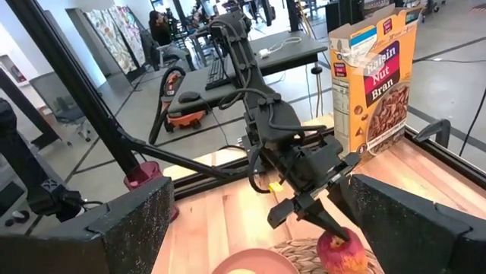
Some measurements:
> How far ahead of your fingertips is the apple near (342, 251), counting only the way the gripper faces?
Something like 18.8 cm.
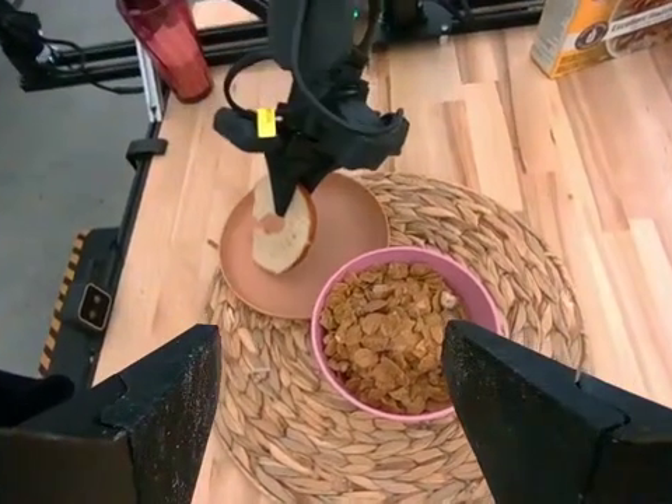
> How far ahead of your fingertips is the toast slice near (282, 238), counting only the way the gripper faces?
Something like 35.6 cm.
